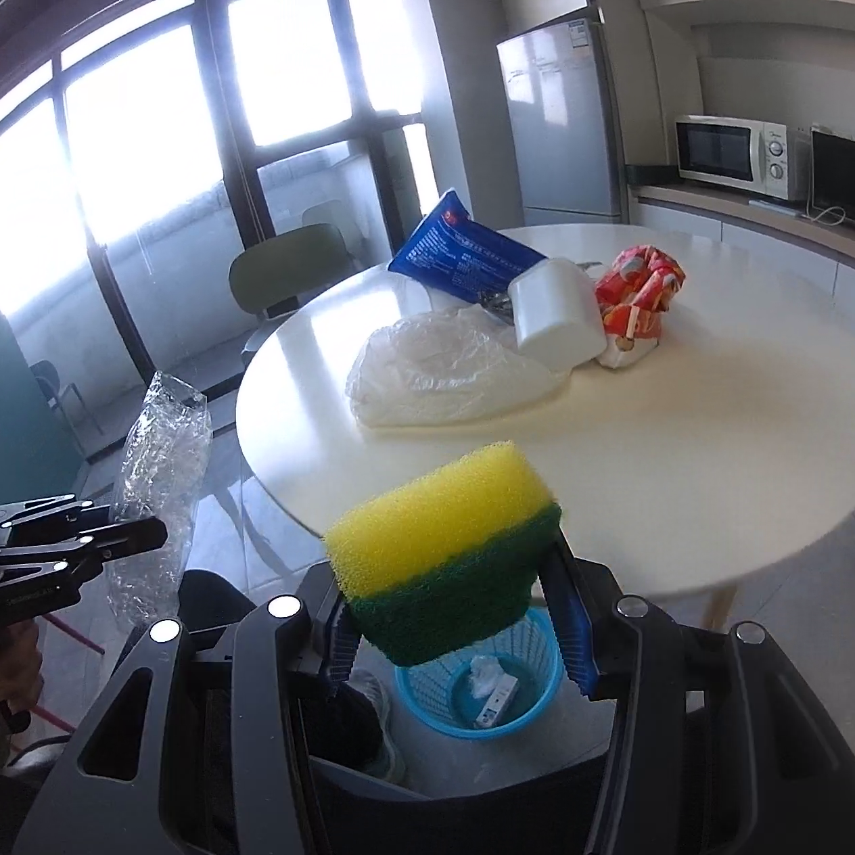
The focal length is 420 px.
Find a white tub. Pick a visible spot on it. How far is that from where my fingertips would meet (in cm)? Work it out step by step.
Where the fingertips would meet: pixel (461, 543), depth: about 12.9 cm
White tub: pixel (557, 314), depth: about 26.5 cm
Ahead = object depth - fingertip depth = 26.5 - 12.9 = 13.6 cm
Right of the fingertips: about 6.5 cm
Down from the fingertips: about -11.2 cm
Distance = sqrt(ahead^2 + right^2 + down^2) = sqrt(13.6^2 + 6.5^2 + (-11.2)^2) = 18.8 cm
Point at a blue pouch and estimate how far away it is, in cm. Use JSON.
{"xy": [462, 257], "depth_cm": 36.6}
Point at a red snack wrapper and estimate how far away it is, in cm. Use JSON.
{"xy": [641, 297], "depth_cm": 27.5}
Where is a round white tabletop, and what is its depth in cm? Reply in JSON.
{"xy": [699, 433], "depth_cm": 23.6}
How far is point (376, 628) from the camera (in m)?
0.088
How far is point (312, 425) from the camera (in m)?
0.319
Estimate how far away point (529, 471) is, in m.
0.102
